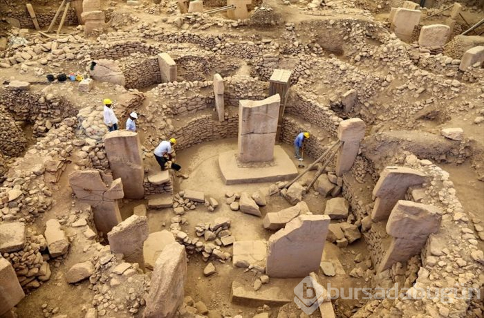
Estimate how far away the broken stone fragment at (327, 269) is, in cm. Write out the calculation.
Endpoints: (320, 268), (335, 268)
Physical size ≈ 29.6 cm
Size in the image = 335 - 320 = 15 px
Focal length ≈ 350 px
Distance from the camera = focal length × physical size / size in the image = 350 × 29.6 / 15 = 690.7 cm
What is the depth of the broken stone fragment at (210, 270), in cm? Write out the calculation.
Endpoints: (209, 262), (209, 276)
Physical size ≈ 27.4 cm
Size in the image = 276 - 262 = 14 px
Distance from the camera = focal length × physical size / size in the image = 350 × 27.4 / 14 = 685.0 cm
